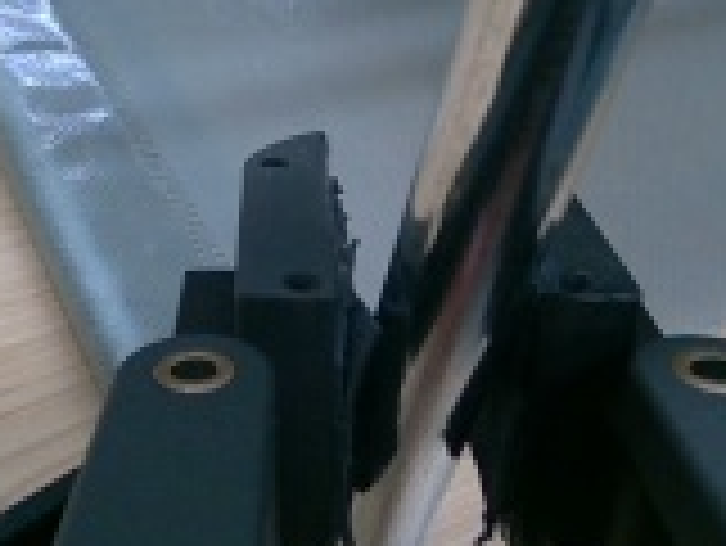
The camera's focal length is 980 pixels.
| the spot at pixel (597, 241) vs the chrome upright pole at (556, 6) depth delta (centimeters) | 2.4 |
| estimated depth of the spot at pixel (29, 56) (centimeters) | 21.4 |
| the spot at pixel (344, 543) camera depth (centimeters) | 9.4 |
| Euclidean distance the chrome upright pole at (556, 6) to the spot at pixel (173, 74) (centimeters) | 17.0 |
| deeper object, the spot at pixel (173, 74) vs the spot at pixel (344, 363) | spot at pixel (173, 74) |
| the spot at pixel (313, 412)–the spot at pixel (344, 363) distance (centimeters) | 0.7 |
